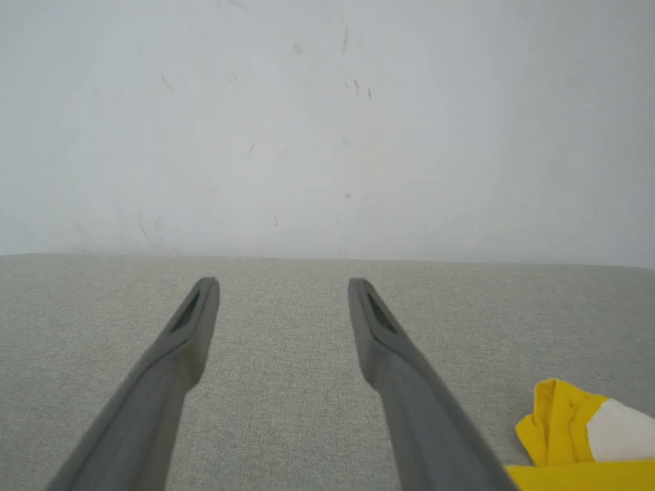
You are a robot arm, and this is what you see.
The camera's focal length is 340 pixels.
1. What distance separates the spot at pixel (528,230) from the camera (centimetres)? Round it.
Close to 58 cm.
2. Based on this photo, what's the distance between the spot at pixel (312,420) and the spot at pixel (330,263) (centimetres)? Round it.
About 25 cm apart.
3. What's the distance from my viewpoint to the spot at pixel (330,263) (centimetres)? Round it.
That's 46 cm.
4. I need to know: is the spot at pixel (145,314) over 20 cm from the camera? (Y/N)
Y.
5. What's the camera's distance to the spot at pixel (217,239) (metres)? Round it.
Maybe 0.62 m.
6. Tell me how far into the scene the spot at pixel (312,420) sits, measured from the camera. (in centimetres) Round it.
The camera is 24 cm from the spot at pixel (312,420).
